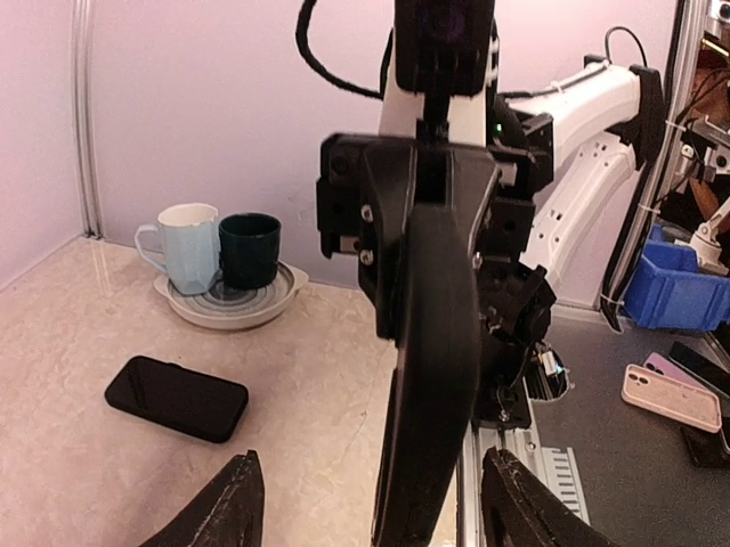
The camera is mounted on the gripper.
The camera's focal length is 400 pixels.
Give the distance from the end effector fingertips to the plate. Use cm.
Answer: 42.1 centimetres
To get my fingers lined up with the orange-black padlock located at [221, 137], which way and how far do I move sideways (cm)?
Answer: not in this picture
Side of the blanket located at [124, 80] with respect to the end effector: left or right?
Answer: no blanket in view
